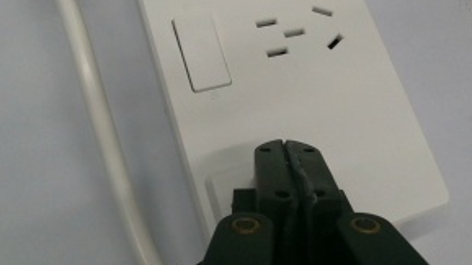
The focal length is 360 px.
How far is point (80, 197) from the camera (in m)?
0.130
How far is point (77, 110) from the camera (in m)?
0.138
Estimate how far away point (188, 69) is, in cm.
12.2
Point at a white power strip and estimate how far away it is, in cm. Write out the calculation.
Position in the image: (278, 69)
Opposite edges: (173, 125), (389, 60)
Apparent span = sqrt((389 - 173)**2 + (125 - 60)**2) = 226 px
Real span ~ 8.5 cm
Depth = focal length * real span / apparent span = 360 * 8.5 / 226 = 13.5 cm
